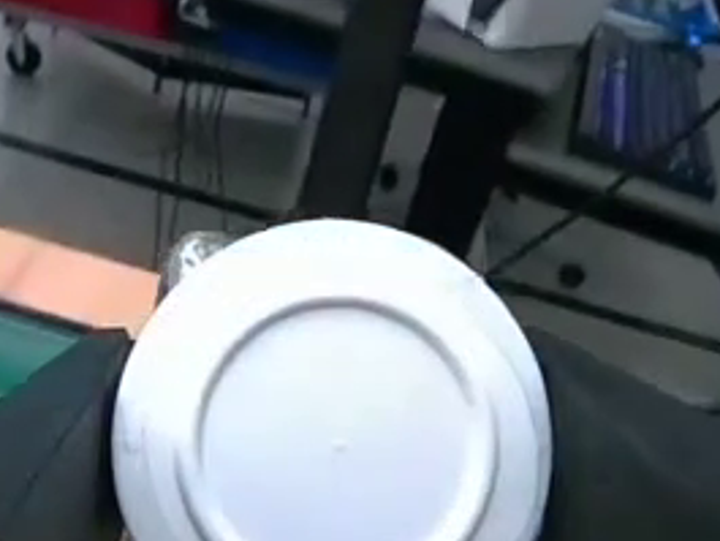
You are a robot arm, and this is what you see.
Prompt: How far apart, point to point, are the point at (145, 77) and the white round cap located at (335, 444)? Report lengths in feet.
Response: Looks like 9.9 feet.

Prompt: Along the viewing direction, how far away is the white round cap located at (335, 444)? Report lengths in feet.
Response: 0.3 feet, roughly.

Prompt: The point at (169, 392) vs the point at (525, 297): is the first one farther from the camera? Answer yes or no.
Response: no

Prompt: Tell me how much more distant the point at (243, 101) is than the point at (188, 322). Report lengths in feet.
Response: Just about 9.6 feet.

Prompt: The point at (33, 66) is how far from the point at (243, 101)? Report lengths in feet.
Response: My estimate is 2.4 feet.

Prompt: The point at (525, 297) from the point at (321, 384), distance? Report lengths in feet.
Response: Approximately 7.6 feet.

